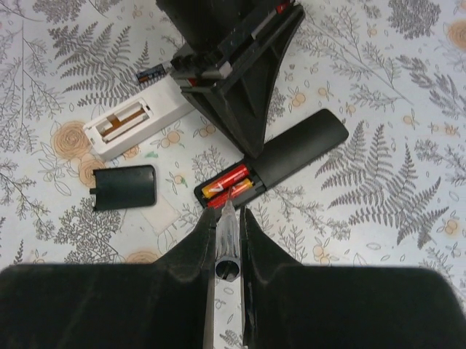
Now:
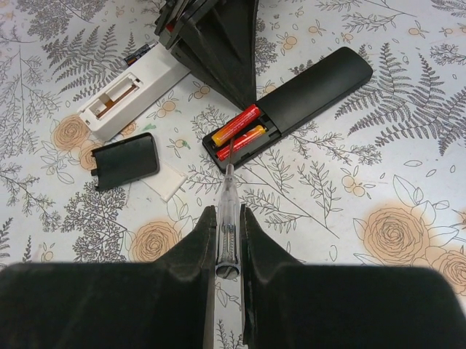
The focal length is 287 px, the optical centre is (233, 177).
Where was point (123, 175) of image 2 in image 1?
[121, 202]
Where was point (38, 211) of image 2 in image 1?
[32, 216]
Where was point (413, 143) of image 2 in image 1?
[378, 228]
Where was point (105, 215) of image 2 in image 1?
[98, 235]
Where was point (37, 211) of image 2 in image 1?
[31, 216]
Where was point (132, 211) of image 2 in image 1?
[124, 237]
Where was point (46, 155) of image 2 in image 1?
[45, 159]
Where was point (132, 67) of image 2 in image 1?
[144, 93]
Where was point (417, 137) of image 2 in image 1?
[383, 223]
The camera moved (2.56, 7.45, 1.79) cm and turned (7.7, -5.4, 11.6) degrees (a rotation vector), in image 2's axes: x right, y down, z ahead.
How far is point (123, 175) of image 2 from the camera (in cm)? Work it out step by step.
Match in image 1: (121, 202)
Lens distortion: small
Corrected for the turn = (121, 202) rotated by (-7.7, 5.4, -11.6) degrees = (160, 259)
Shift in y = 259 - 175 = 84 px
Pixels from centre = 259 - 177 = 82 px
Depth = (focal length · move down - pixels from centre · move ahead) / shift = (287 · 7.45 - 82 · 1.79) / 84 = (2138.15 - 146.78) / 84 = 1991.37 / 84 = 23.7 cm
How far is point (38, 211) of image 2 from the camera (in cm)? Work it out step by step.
Match in image 1: (32, 216)
Lens distortion: small
Corrected for the turn = (32, 216) rotated by (-7.7, 5.4, -11.6) degrees = (79, 289)
Shift in y = 289 - 211 = 78 px
Pixels from centre = 289 - 177 = 112 px
Depth = (focal length · move down - pixels from centre · move ahead) / shift = (287 · 7.45 - 112 · 1.79) / 78 = (2138.15 - 200.48) / 78 = 1937.67 / 78 = 24.8 cm
